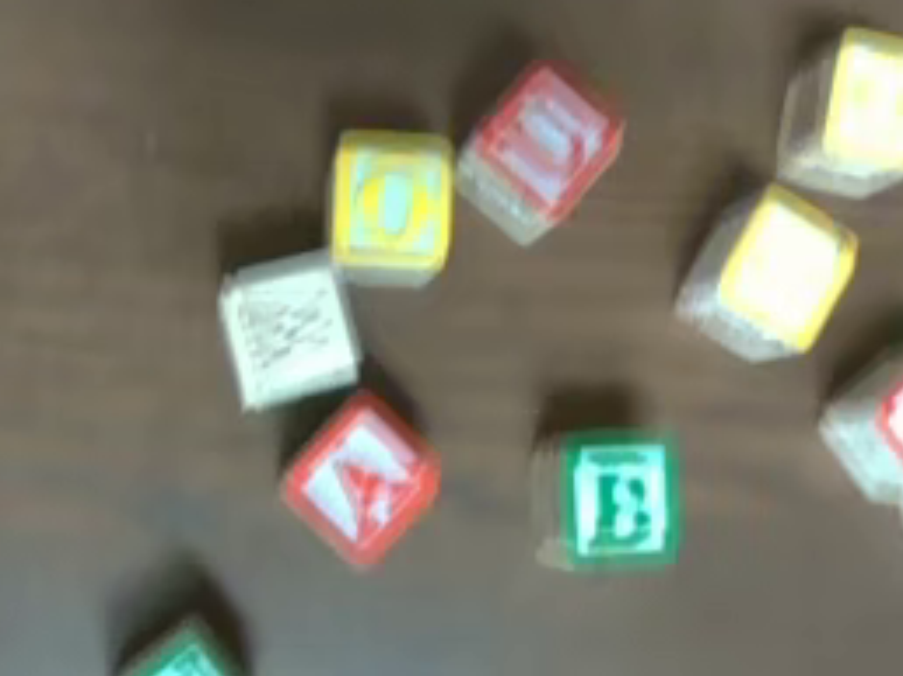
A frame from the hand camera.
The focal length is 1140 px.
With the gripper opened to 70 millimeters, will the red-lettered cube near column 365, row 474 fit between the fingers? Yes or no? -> yes
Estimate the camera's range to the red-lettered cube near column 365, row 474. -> 28.6 centimeters
